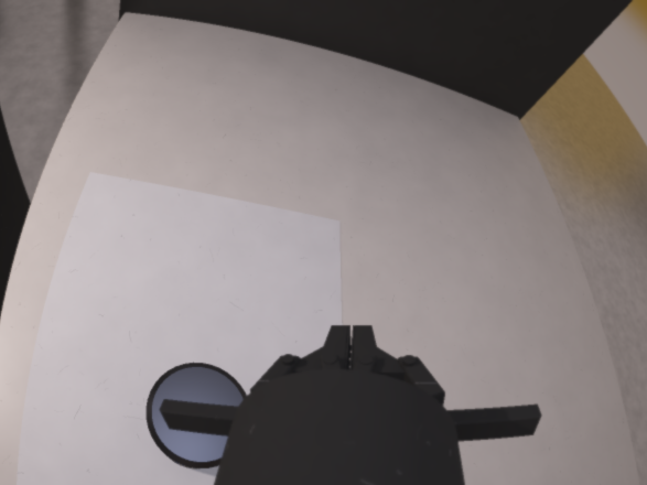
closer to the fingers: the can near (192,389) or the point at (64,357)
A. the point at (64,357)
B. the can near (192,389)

B. the can near (192,389)

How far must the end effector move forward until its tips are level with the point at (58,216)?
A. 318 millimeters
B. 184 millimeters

B. 184 millimeters

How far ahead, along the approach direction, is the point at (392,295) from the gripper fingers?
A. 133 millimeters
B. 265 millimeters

B. 265 millimeters

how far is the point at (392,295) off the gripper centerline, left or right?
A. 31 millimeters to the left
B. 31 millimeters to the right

B. 31 millimeters to the right

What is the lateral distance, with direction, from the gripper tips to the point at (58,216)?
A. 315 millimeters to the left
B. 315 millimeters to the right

A. 315 millimeters to the left

